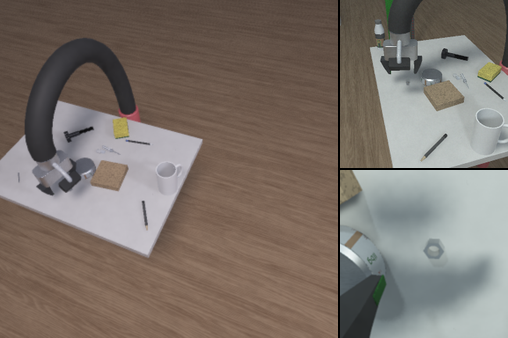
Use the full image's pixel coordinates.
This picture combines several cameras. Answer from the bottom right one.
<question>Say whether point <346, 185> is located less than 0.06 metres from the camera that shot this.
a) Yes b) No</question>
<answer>b</answer>
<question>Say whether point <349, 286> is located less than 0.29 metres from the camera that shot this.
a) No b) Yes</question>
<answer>b</answer>
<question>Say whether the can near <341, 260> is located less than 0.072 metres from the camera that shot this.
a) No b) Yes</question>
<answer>a</answer>
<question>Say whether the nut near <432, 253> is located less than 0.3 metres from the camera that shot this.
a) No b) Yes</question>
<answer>b</answer>
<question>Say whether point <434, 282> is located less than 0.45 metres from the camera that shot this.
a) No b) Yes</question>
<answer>b</answer>
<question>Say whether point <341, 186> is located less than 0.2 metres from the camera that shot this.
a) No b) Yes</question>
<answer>b</answer>
